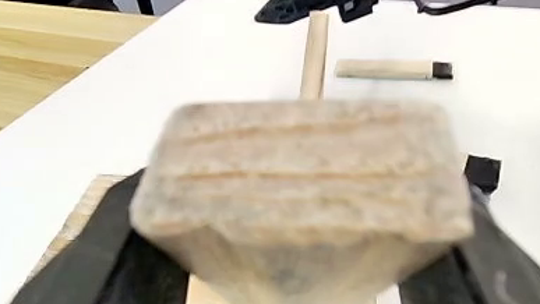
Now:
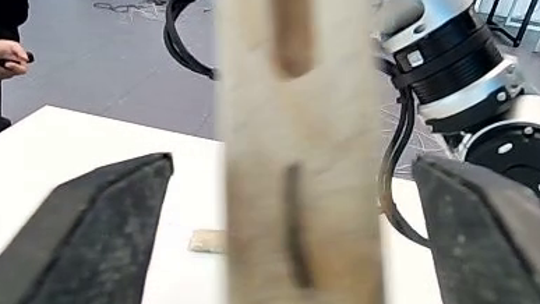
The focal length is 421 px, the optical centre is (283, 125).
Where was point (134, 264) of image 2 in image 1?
on the gripper
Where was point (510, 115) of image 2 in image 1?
moved
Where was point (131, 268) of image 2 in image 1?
on the gripper
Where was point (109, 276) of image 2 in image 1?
on the gripper
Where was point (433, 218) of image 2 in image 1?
on the gripper
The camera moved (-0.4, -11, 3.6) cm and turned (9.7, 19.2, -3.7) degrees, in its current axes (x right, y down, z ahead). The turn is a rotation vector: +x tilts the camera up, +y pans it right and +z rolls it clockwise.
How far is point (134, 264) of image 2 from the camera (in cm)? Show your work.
Match in image 1: it moves with the camera, so can't triangulate
Depth ≈ 7.8 cm
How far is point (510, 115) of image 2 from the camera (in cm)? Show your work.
Match in image 1: it moved, so can't triangulate
Depth ≈ 29.4 cm
